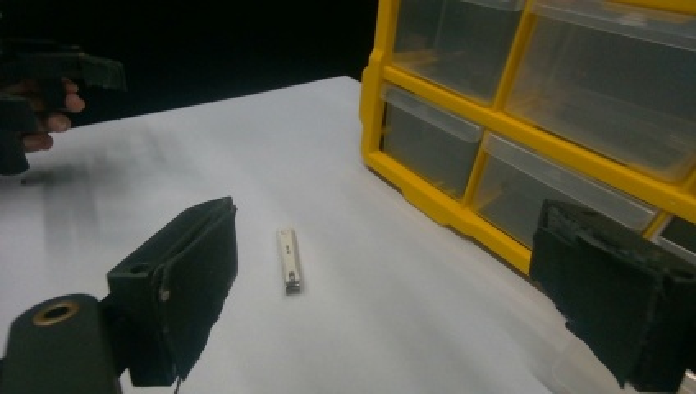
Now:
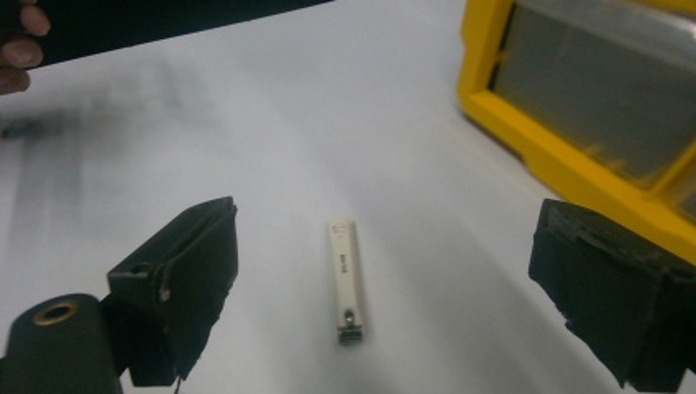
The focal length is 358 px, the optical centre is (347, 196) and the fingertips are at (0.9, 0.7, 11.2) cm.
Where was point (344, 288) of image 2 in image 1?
[289, 261]
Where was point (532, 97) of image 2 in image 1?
[404, 154]
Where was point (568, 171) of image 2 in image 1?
[425, 196]
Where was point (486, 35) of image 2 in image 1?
[373, 117]
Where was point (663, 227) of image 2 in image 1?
[470, 222]
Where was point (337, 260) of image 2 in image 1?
[284, 248]
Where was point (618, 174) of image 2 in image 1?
[450, 196]
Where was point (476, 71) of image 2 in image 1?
[370, 138]
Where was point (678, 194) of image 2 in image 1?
[478, 205]
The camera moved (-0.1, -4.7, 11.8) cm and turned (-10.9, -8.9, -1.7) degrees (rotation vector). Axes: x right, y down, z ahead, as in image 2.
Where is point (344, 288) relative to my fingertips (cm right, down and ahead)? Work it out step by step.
In image 1: (289, 261)
Lens distortion: small
Corrected for the turn = (289, 261) rotated by (10.9, 8.9, 1.7) degrees = (345, 191)
Parallax in y = 191 - 288 = -97 px
Pixels from centre = 191 - 196 = -5 px
Depth = (focal length * move down - pixels from centre * move ahead) / parallax = (358 * (-4.7) - (-5) * 11.8) / (-97) = (-1682.6 - (-59)) / (-97) = -1623.6 / (-97) = 16.7 cm
Right of the camera = (x - centre x) * depth / focal length = (344 - 347) * 16.7 / 358 = -0.1 cm
Down from the camera = (y - centre y) * depth / focal length = (288 - 196) * 16.7 / 358 = 4.3 cm
From the fingertips = (right, down, depth) - fingertips = (-0.1, 4.3, 16.7) - (0.9, 0.7, 11.2) = (-1.0, 3.6, 5.5) cm
Between the fingers? no
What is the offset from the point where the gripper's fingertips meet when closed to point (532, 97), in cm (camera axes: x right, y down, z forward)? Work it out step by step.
In image 1: (404, 154)
Lens distortion: small
Corrected for the turn = (404, 154) rotated by (10.9, 8.9, 1.7) degrees = (469, 82)
Parallax in x = 469 - 532 = -63 px
Pixels from centre = 469 - 347 = 122 px
Depth = (focal length * move right - pixels from centre * move ahead) / parallax = (358 * (-0.1) - 122 * 11.8) / (-63) = (-35.8 - 1439.6) / (-63) = -1475.4 / (-63) = 23.4 cm
Right of the camera ~ 12.2 cm
Down from the camera ~ -6.5 cm
From the fingertips = (right, down, depth) - fingertips = (12.2, -6.5, 23.4) - (0.9, 0.7, 11.2) = (11.3, -7.2, 12.2) cm
Between the fingers? no
